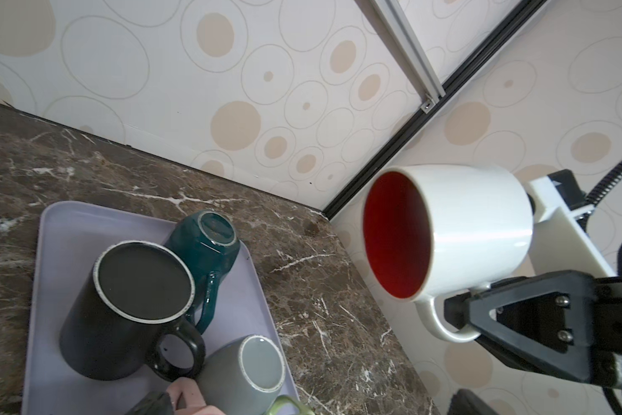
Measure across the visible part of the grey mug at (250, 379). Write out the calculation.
True span ≈ 6.9 cm
Edge pixels: (214, 353), (275, 398)
Span in pixels = √((275 − 214)² + (398 − 353)²) = 76 px
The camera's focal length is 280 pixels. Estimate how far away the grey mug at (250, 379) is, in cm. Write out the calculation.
Depth = focal length × true span ÷ span in pixels = 280 × 6.9 ÷ 76 = 25.4 cm
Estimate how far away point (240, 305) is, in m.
0.421
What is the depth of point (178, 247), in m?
0.294
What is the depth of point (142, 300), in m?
0.226
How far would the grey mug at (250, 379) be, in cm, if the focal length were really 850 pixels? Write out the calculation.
Depth = focal length × true span ÷ span in pixels = 850 × 6.9 ÷ 76 = 77.2 cm
